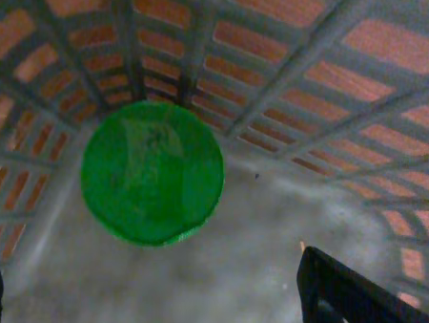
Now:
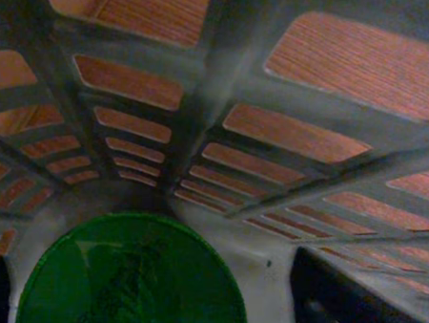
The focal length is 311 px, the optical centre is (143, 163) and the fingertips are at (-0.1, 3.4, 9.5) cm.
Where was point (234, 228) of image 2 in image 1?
[232, 146]
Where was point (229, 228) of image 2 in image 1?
[228, 146]
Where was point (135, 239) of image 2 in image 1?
[158, 118]
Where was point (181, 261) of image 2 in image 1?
[189, 129]
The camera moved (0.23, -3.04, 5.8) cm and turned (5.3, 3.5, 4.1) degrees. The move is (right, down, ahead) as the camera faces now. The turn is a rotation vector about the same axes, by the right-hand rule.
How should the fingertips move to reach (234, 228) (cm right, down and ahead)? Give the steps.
Same point in image 1: (232, 146)
Lens distortion: small
Without the rotation = (232, 146) rotated by (-5.3, -3.5, -4.1) degrees = (211, 169)
Shift in y = 169 − 228 = -59 px
Pixels from centre = 169 − 163 = 6 px
Depth = (focal length × move down − pixels from centre × move ahead) ÷ shift = (311 × (-3.04) − 6 × 5.8) ÷ (-59) = (-945.44 − 34.8) ÷ (-59) = -980.24 ÷ (-59) = 16.6 cm
Right of the camera = (x − centre x) × depth ÷ focal length = (234 − 143) × 16.6 ÷ 311 = 4.9 cm
Down from the camera = (y − centre y) × depth ÷ focal length = (228 − 163) × 16.6 ÷ 311 = 3.5 cm
From the fingertips = (right, down, depth) − fingertips = (4.9, 3.5, 16.6) − (-0.1, 3.4, 9.5) = (5.0, 0.1, 7.1) cm
Between the fingers? no
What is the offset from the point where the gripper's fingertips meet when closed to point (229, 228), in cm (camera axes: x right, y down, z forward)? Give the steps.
Same point in image 1: (228, 146)
Lens distortion: small
Without the rotation = (228, 146) rotated by (-5.3, -3.5, -4.1) degrees = (207, 170)
Shift in y = 170 − 228 = -58 px
Pixels from centre = 170 − 163 = 7 px
Depth = (focal length × move down − pixels from centre × move ahead) ÷ shift = (311 × (-3.04) − 7 × 5.8) ÷ (-58) = (-945.44 − 40.6) ÷ (-58) = -986.04 ÷ (-58) = 17.0 cm
Right of the camera = (x − centre x) × depth ÷ focal length = (229 − 143) × 17.0 ÷ 311 = 4.7 cm
Down from the camera = (y − centre y) × depth ÷ focal length = (228 − 163) × 17.0 ÷ 311 = 3.6 cm
From the fingertips = (right, down, depth) − fingertips = (4.7, 3.6, 17.0) − (-0.1, 3.4, 9.5) = (4.8, 0.2, 7.5) cm
Between the fingers? no
